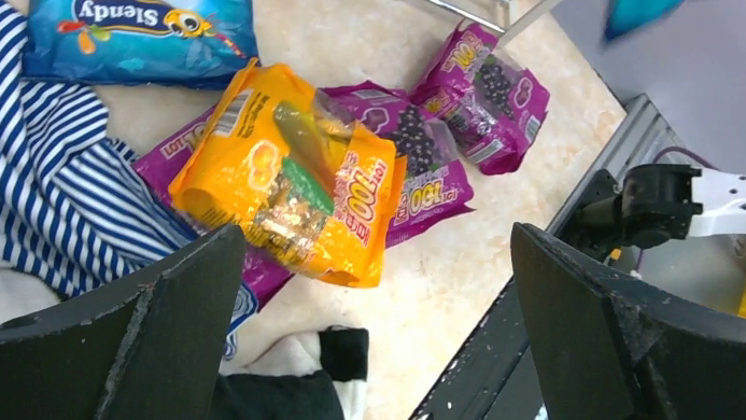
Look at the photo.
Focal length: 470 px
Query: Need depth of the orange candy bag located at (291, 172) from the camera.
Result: 34.5 centimeters
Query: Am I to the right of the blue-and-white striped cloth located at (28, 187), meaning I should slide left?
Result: Yes
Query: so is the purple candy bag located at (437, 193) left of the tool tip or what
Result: No
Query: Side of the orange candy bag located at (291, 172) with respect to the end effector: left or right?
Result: Left
